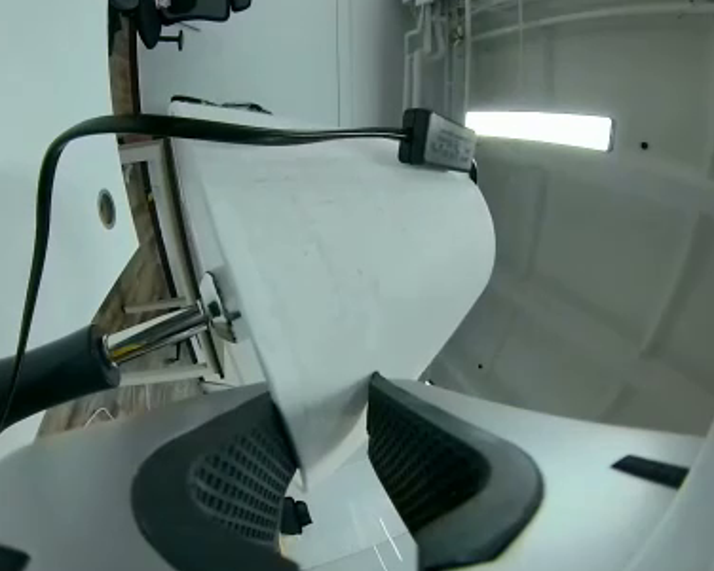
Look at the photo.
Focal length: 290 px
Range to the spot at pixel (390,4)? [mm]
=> 2390 millimeters
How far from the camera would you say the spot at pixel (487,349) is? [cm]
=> 378.0 centimeters
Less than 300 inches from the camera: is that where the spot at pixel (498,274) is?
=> Yes
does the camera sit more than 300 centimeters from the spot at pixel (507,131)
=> No
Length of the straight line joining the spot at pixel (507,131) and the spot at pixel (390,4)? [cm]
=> 230.5 centimeters
